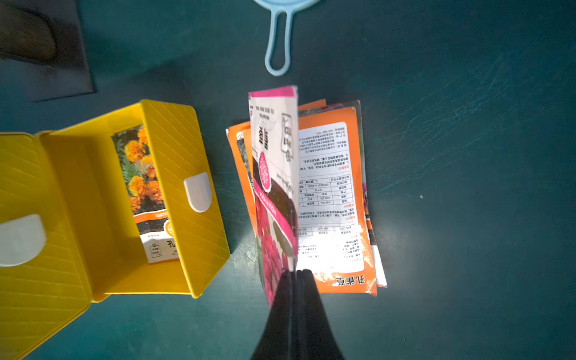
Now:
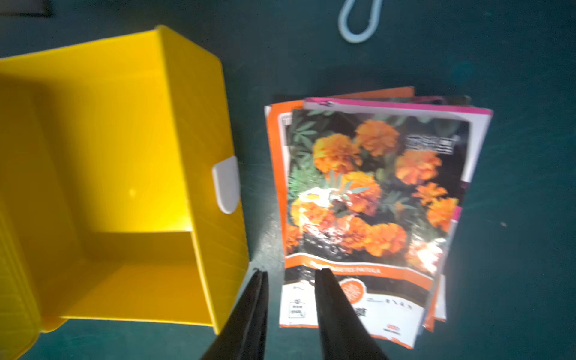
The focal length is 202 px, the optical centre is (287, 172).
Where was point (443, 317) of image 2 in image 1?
[384, 284]
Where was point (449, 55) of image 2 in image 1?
[346, 72]
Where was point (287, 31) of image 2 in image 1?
[234, 76]
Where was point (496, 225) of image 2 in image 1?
[415, 198]
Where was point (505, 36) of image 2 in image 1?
[383, 51]
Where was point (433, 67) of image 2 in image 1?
[336, 83]
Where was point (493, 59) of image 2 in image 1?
[379, 69]
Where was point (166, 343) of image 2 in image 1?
[183, 323]
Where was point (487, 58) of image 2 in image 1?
[374, 69]
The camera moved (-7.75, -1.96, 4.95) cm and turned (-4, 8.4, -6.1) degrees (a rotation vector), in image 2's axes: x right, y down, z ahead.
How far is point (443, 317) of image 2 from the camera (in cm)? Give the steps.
Same point in image 1: (384, 284)
Lens distortion: small, but non-square pixels can throw off triangulation
Depth by eye ≈ 18.1 cm
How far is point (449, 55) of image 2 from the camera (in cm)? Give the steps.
Same point in image 1: (346, 72)
Lens distortion: small, but non-square pixels can throw off triangulation
Depth by eye ≈ 14.2 cm
